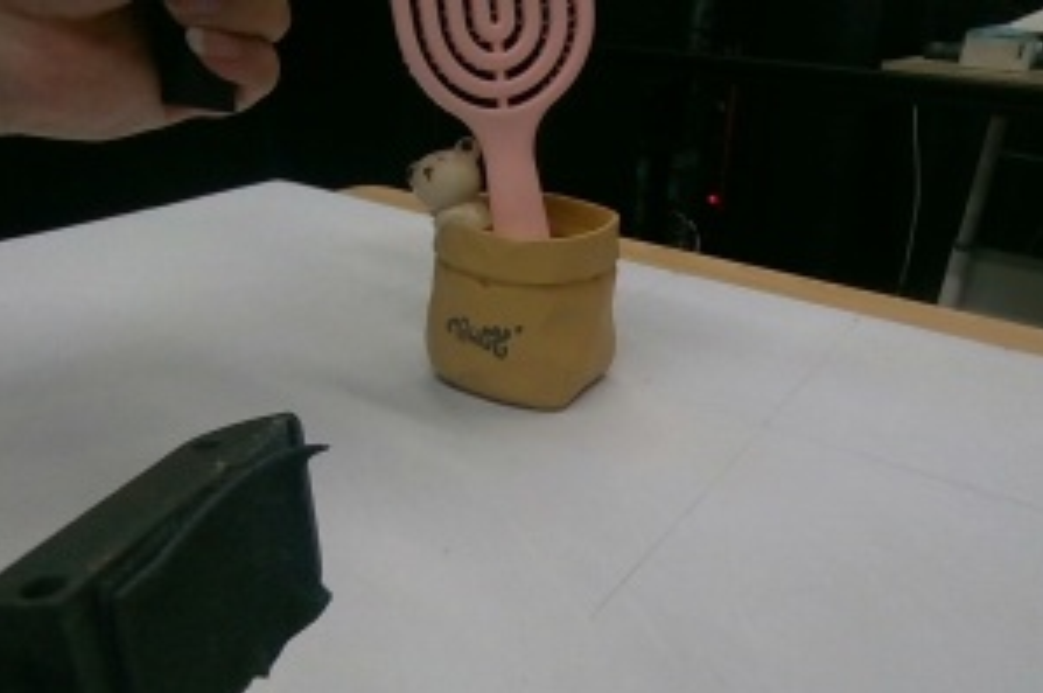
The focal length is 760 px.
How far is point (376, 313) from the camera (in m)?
0.413
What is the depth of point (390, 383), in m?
0.345
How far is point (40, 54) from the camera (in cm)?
22.9
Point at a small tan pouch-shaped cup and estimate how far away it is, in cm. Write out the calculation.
Position in the image: (519, 323)
Edges: (432, 298), (611, 305)
Span in pixels = √((611 - 432)² + (305 - 298)²) = 179 px
Real span ≈ 7.5 cm
Depth = focal length × real span / span in pixels = 760 × 7.5 / 179 = 31.8 cm
